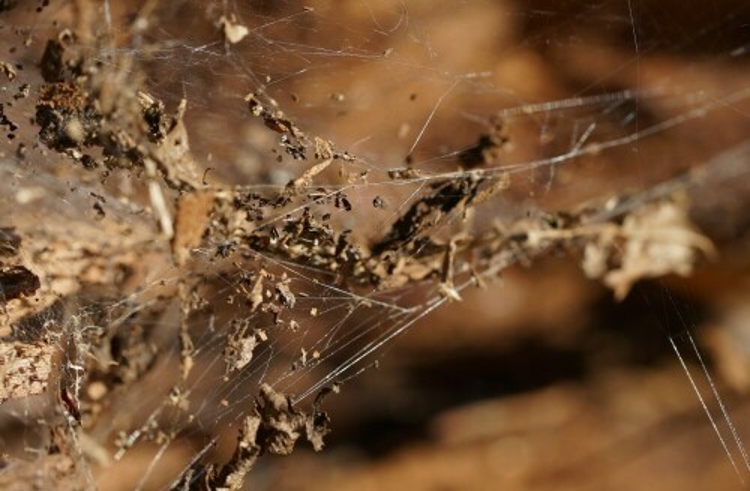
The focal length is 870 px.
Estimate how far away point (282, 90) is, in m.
0.076
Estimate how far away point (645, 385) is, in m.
0.093
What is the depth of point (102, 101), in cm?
6.8
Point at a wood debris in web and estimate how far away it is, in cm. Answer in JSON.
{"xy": [645, 247], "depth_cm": 7.8}
